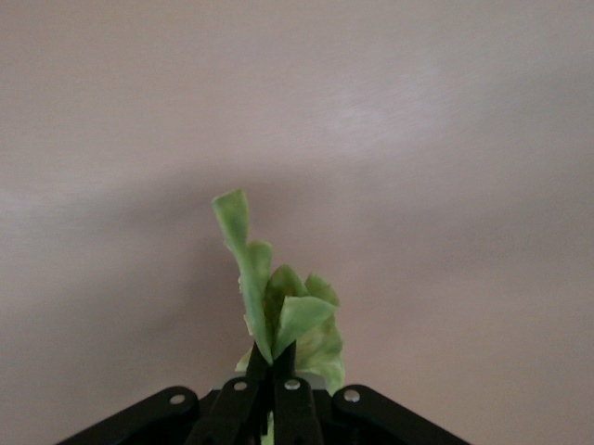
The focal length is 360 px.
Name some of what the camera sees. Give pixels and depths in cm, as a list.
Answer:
- lettuce (283, 320): 14.4 cm

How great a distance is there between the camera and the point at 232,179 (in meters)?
0.244

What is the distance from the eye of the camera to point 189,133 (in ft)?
0.783

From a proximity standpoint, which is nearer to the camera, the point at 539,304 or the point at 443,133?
the point at 443,133

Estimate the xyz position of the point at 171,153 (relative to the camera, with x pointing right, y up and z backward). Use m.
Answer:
(-0.086, 0.047, -0.241)

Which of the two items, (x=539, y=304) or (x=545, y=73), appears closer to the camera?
(x=545, y=73)

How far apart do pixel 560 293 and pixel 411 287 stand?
0.110 metres

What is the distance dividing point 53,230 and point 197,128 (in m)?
0.125

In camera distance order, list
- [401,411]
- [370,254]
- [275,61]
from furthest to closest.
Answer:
[370,254] → [275,61] → [401,411]

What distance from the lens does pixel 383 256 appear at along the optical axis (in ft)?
0.836

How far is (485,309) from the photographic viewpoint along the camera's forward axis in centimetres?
26.2

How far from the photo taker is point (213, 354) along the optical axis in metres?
0.267

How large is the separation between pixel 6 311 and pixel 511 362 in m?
0.377

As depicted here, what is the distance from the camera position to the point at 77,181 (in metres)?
0.243

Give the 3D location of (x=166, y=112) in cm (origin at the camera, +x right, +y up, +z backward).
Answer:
(-8.8, 7.4, -23.6)

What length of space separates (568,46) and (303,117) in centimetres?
17.8

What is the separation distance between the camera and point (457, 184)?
0.246 meters

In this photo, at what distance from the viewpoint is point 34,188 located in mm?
244
